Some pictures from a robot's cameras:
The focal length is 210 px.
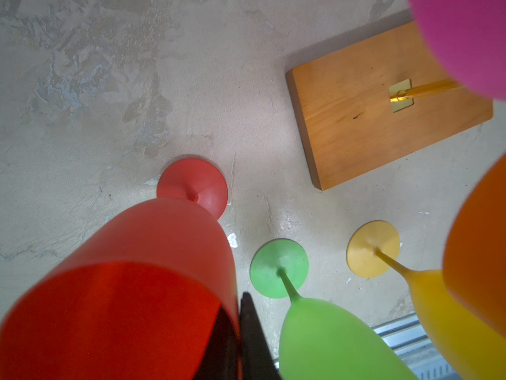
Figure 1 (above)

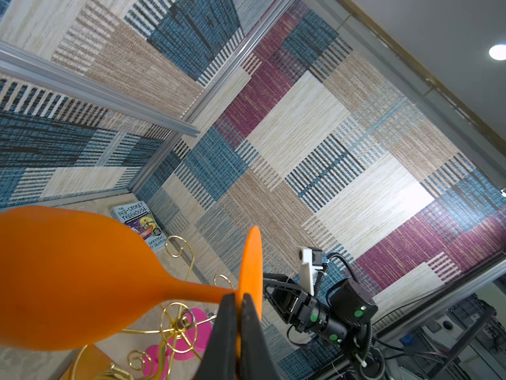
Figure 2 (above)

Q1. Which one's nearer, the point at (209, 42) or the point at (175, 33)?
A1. the point at (175, 33)

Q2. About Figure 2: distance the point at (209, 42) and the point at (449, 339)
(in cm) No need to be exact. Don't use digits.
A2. one hundred twelve centimetres

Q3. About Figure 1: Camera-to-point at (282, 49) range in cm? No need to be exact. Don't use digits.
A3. twenty-one centimetres

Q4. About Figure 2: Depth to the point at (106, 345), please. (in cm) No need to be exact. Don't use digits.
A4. forty-seven centimetres

